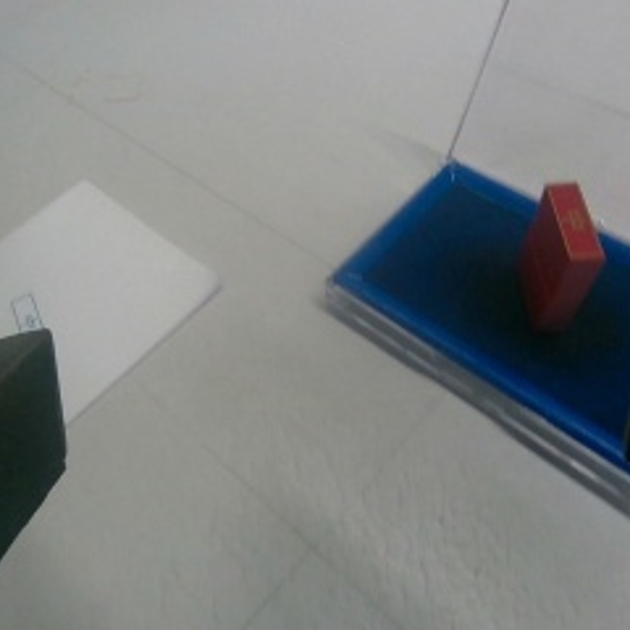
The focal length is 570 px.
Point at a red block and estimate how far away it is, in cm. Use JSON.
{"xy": [563, 253], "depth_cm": 17.5}
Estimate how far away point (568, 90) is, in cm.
29.8
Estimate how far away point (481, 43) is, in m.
0.330
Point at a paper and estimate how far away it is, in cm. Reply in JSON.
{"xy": [24, 316], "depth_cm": 24.9}
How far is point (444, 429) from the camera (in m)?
0.204
